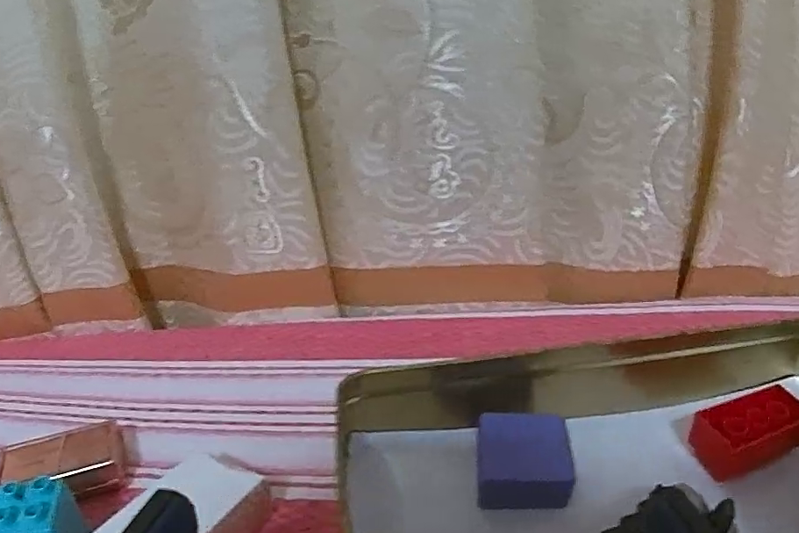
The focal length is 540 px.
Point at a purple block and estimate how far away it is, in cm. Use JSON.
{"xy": [524, 461], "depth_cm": 21.1}
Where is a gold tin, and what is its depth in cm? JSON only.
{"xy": [608, 347], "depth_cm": 24.8}
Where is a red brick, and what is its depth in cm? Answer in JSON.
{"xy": [752, 430], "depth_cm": 21.4}
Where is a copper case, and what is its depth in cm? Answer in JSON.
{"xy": [68, 457], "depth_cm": 22.2}
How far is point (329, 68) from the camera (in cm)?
31.1
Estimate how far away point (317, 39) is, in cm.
30.2
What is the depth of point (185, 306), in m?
0.394
